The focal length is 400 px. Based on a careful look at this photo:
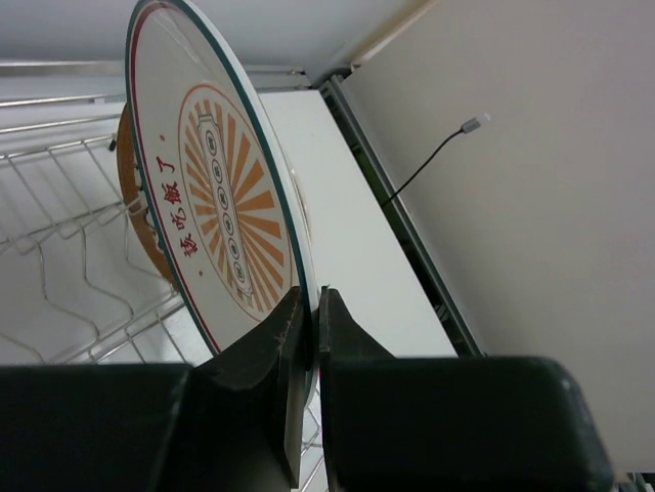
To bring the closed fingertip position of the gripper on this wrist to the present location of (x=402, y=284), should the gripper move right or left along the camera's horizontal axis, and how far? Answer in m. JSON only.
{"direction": "right", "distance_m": 0.130}

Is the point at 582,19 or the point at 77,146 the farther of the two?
the point at 582,19

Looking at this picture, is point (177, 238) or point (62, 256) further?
point (62, 256)

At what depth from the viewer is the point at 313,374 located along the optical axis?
13.4 cm

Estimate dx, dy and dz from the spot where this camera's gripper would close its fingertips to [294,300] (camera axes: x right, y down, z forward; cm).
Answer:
(-0.5, -0.2, -2.4)

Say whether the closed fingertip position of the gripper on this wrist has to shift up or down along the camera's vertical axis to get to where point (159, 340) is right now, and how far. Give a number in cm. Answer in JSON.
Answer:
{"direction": "down", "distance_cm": 6.5}

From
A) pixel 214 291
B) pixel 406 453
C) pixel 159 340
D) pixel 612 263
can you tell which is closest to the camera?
pixel 406 453

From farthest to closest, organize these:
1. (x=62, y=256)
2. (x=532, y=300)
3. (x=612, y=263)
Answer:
(x=532, y=300) > (x=612, y=263) > (x=62, y=256)

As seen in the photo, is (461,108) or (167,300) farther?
(461,108)

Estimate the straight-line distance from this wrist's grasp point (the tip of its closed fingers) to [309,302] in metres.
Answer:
0.018

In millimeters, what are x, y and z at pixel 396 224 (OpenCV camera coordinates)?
(154, -51, 947)

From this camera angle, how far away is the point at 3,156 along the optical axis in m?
0.318

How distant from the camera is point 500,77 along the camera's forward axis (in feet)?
2.470

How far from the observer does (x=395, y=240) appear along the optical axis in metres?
0.732

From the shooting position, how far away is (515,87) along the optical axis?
0.746 metres

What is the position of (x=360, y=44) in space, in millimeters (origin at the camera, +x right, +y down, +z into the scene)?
(62, -428, 846)

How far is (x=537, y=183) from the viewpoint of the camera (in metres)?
0.778

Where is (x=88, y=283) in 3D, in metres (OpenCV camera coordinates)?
(-0.201, 0.030, 0.328)

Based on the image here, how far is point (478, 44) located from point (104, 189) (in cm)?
70.4

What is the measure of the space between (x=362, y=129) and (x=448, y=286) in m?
0.414

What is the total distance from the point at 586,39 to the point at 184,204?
29.34 inches

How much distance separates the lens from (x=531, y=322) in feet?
2.850

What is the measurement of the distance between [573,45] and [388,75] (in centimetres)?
34.5

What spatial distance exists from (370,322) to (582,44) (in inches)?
23.23

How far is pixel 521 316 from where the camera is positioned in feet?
2.872

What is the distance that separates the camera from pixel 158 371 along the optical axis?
3.3 centimetres

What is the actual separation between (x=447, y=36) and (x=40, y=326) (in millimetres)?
805
